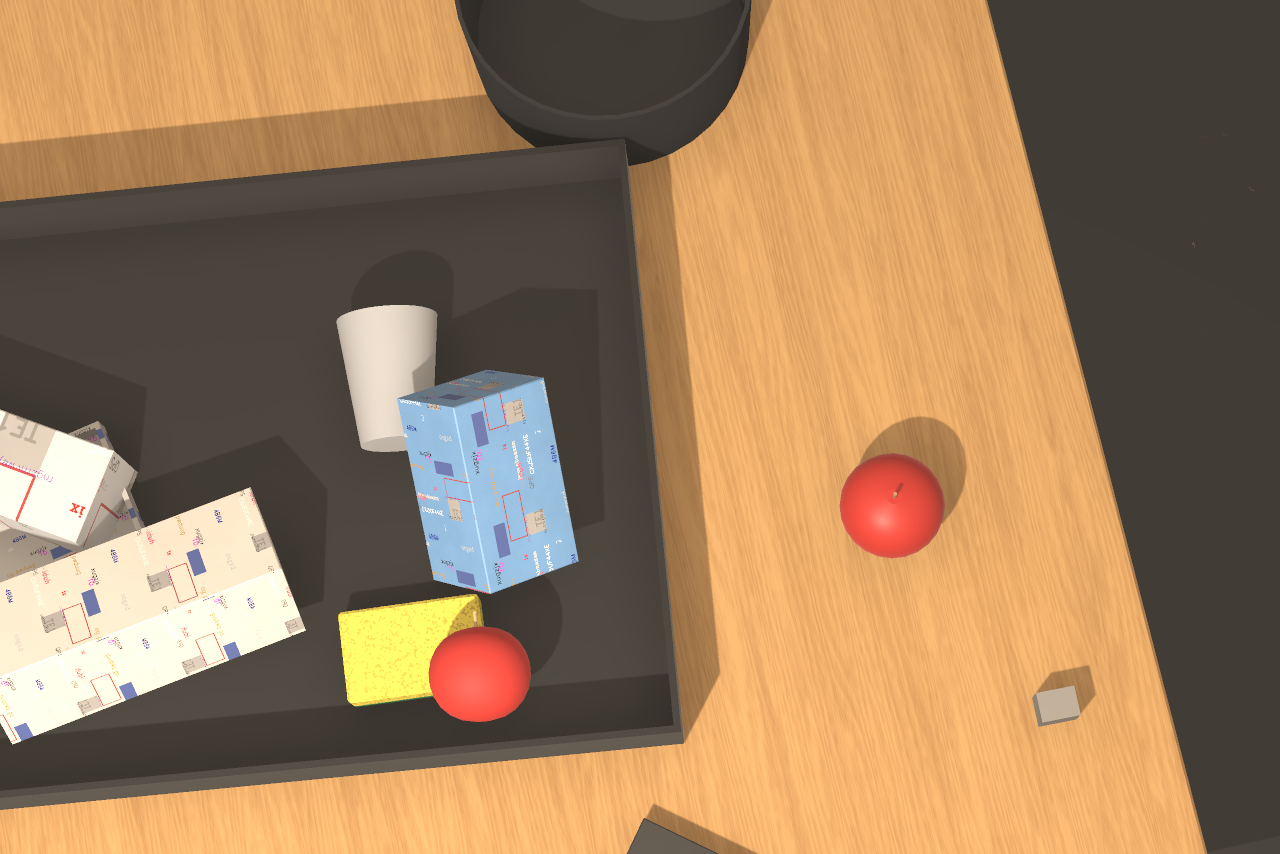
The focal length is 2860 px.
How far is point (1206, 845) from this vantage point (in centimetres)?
281.0

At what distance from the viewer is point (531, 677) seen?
6.294ft

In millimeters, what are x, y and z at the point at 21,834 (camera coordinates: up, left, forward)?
(-273, 414, 1913)

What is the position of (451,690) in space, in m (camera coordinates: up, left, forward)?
(-0.169, 0.121, 1.831)

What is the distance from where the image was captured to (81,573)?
185.9 centimetres

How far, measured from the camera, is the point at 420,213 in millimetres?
1989

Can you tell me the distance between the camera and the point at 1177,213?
294.5cm

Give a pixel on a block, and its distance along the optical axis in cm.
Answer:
[1056, 706], 187.7 cm

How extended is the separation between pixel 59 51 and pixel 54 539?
36.2 centimetres

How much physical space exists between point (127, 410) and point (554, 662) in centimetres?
34.4

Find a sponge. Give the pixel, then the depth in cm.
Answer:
[399,646], 189.8 cm

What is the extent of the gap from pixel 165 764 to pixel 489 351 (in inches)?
13.97

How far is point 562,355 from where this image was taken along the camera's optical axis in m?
1.964

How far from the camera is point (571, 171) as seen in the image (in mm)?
1965

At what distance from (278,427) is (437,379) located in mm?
114

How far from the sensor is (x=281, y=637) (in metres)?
1.887
